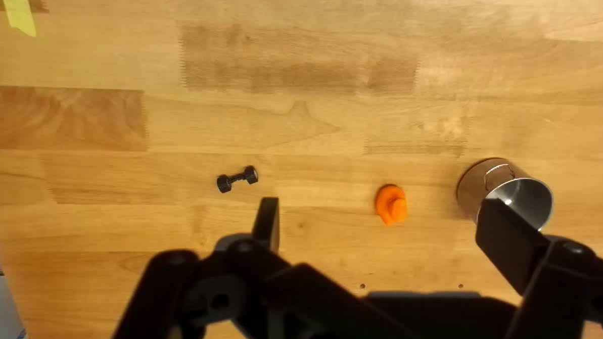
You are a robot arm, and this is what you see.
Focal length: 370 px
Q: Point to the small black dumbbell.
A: (238,178)
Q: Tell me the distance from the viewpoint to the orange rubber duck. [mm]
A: ~476 mm.
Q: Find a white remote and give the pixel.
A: No white remote in view.
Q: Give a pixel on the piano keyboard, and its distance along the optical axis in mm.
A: No piano keyboard visible.
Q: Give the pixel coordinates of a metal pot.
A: (478,184)
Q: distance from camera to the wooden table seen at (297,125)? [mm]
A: ~459 mm.
